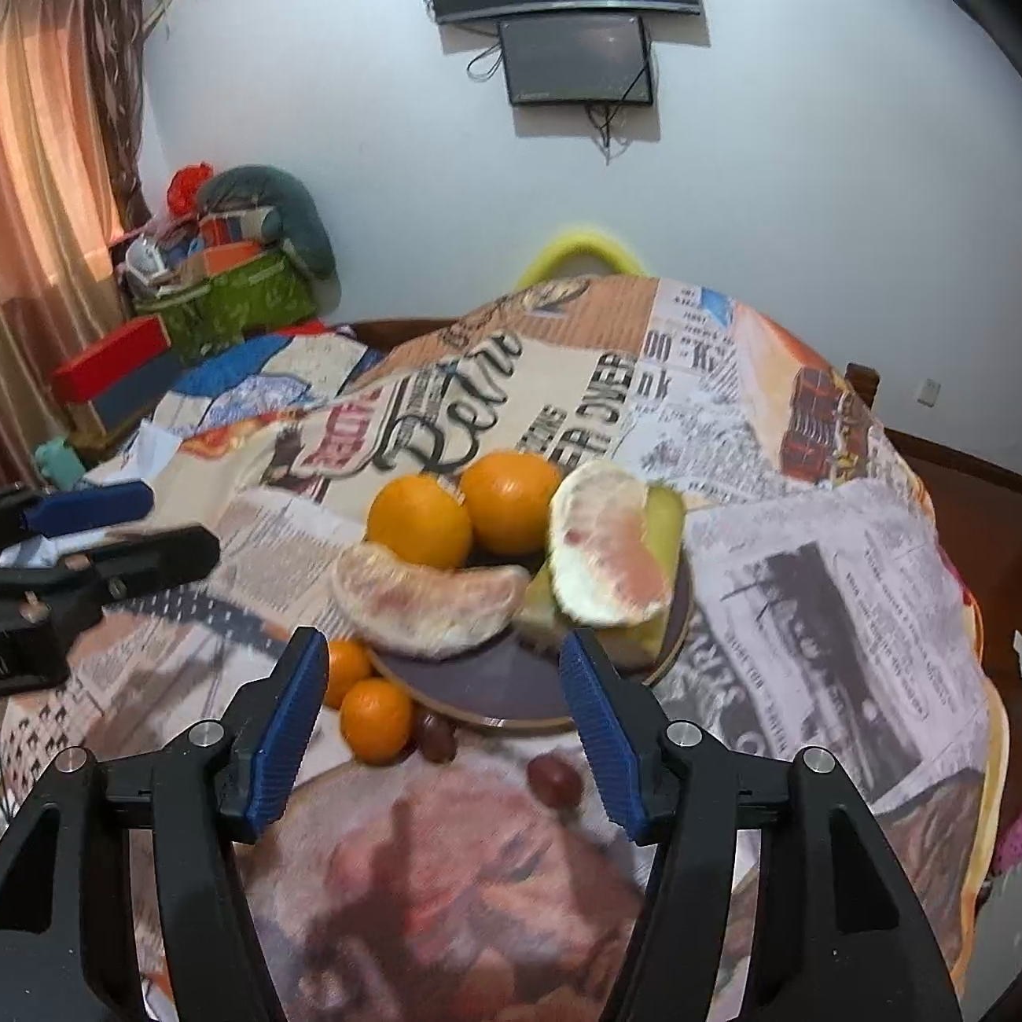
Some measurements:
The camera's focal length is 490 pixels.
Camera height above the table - 0.209 meters
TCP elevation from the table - 0.098 meters
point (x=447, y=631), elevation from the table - 0.015 meters
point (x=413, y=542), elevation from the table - 0.040 meters
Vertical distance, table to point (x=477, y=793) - 0.000 meters
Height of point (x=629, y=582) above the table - 0.052 meters
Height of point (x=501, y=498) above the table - 0.043 meters
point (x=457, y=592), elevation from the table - 0.021 meters
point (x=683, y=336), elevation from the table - 0.020 meters
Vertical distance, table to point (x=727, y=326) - 0.028 meters
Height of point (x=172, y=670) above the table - 0.000 meters
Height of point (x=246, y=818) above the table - 0.141 meters
